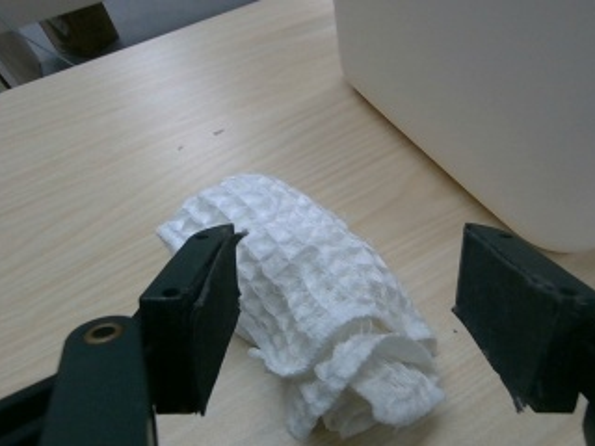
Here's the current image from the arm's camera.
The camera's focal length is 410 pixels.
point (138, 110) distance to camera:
14.5 in
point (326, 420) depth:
6.6 in
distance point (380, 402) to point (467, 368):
2.5 in
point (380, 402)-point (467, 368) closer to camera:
point (380, 402)
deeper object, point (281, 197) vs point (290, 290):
point (281, 197)
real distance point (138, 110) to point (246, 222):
9.2 in
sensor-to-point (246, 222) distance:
7.7 in
